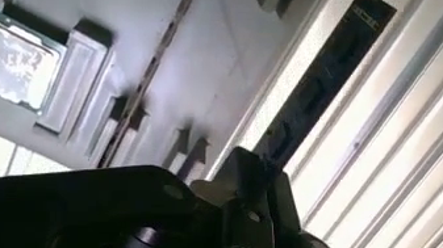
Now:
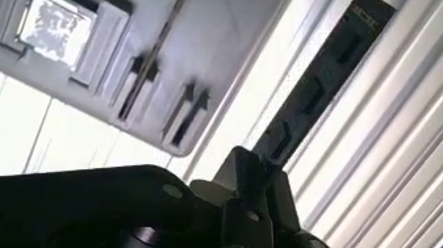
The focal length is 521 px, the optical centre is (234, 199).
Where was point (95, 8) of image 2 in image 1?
[64, 40]
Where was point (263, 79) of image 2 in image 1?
hidden
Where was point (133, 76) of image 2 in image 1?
[113, 123]
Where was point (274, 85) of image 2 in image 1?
hidden
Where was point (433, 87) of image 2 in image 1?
out of view
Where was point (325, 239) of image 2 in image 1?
out of view
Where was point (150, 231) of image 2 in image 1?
on the gripper
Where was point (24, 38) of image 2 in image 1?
out of view
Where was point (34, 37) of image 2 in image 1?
out of view
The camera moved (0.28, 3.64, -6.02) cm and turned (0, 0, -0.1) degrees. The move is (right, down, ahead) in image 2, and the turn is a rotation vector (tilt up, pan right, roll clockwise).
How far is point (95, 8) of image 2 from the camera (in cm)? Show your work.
Same point in image 1: (64, 40)
Lens distortion: small
Without the rotation = (64, 40) rotated by (0, 0, 0.1) degrees = (64, 40)
Shift in y = 40 - 8 = 32 px
Pixels from centre = 40 - 199 = -159 px
Depth = (focal length × move down - pixels from centre × move ahead) / shift = (521 × 3.64 - (-159) × (-6.02)) / 32 = (1896.44 - 957.18) / 32 = 939.26 / 32 = 29.4 cm
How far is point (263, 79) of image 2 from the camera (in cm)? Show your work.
Same point in image 1: hidden, so can't triangulate
Depth by eye ≈ 33.2 cm
